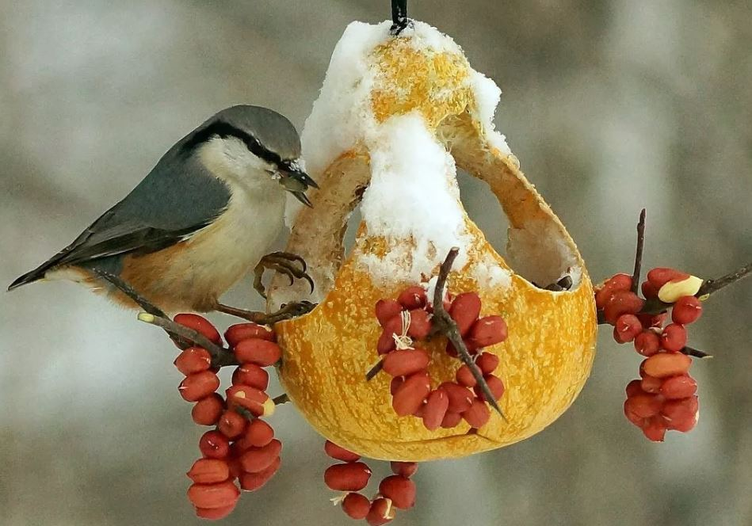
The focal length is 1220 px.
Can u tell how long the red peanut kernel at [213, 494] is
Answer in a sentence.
In real life, the red peanut kernel at [213, 494] is about 1.7 cm long.
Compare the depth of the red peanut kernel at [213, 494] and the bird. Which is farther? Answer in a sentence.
Of the red peanut kernel at [213, 494] and the bird, the more remote from the camera is the bird.
